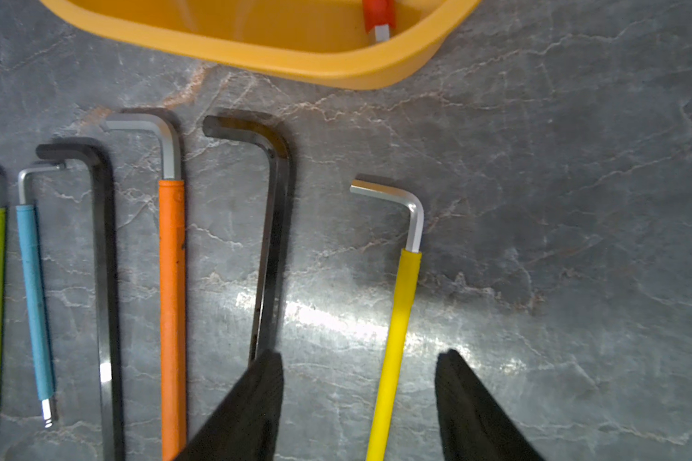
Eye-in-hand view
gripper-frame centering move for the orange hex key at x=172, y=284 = Left by 9.4 centimeters, then down by 2.2 centimeters
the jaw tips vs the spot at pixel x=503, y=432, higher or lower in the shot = Higher
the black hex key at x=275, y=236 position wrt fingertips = Left by 3.8 centimeters, then up by 0.5 centimeters, then forward by 6.3 centimeters
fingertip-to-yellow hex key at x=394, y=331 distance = 5.4 centimeters
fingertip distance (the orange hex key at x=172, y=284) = 11.4 centimeters
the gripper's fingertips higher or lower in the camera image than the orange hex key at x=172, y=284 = Lower
